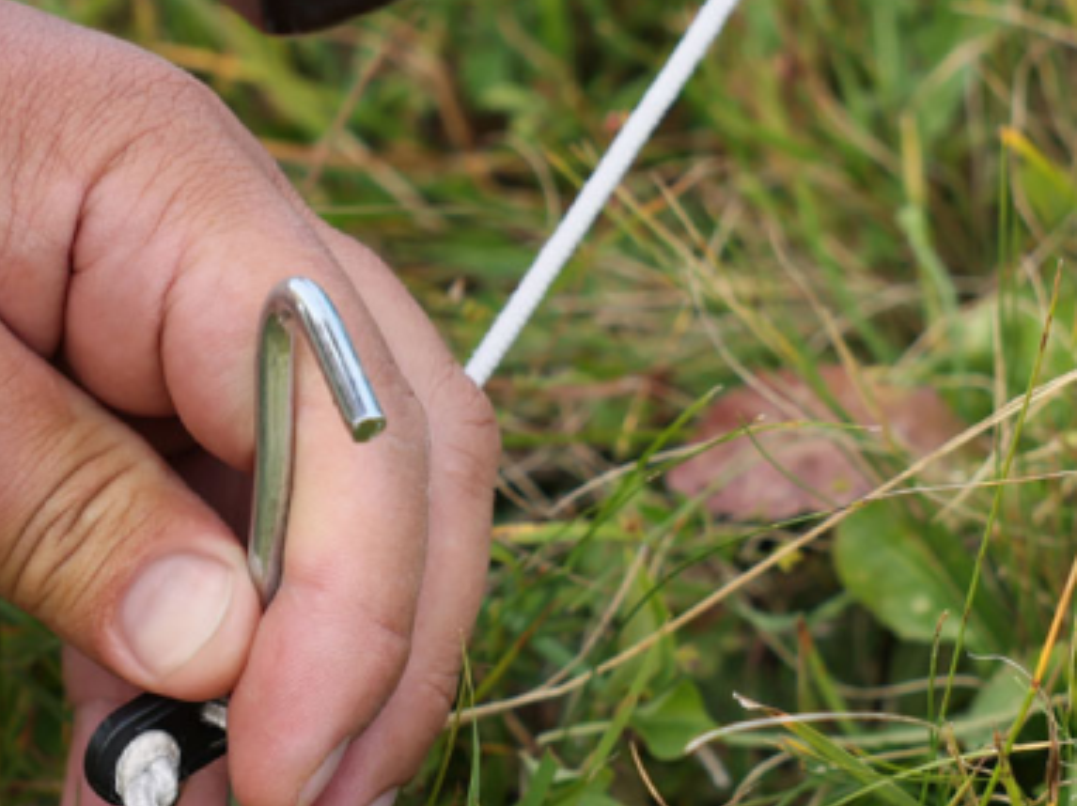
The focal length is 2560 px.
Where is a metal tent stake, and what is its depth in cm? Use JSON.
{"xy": [272, 539], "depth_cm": 35.6}
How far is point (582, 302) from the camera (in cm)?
50.3
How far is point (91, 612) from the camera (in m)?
0.36
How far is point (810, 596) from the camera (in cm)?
44.7
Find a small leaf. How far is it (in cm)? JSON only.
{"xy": [807, 446], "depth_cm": 45.7}
